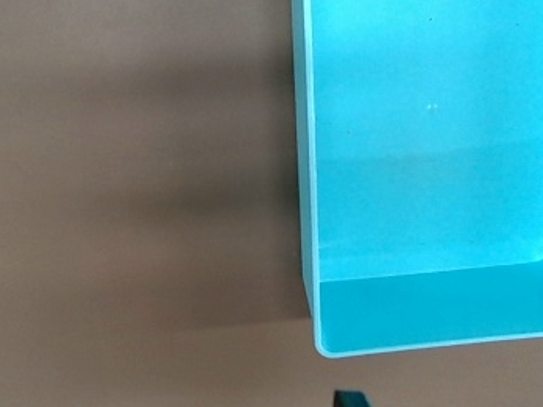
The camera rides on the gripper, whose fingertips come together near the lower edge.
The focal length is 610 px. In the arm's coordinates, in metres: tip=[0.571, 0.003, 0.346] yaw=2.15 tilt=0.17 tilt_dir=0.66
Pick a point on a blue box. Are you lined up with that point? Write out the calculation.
Blue box: pixel (489, 21)
Where the gripper would land: (176, 138)
Error right in the picture ≈ 0.250 m
Error up in the picture ≈ 0.092 m
Picture right, in the arm's axes = (cos(yaw), sin(yaw)) = (cos(2.15), sin(2.15)) = (-0.547, 0.837)
Picture up, in the arm's axes = (-sin(yaw), cos(yaw)) = (-0.837, -0.547)
Move = error right × picture right + error up × picture up = 0.250 × (-0.547, 0.837) + 0.092 × (-0.837, -0.547) = (-0.214, 0.159) m
Goal = tip + move = (0.571, 0.003) + (-0.214, 0.159) = (0.357, 0.162) m
Length of the move = √((-0.214)² + 0.159²) = 0.267 m
Lined up (within 0.02 m)? 0.267 ≥ 0.02, so no
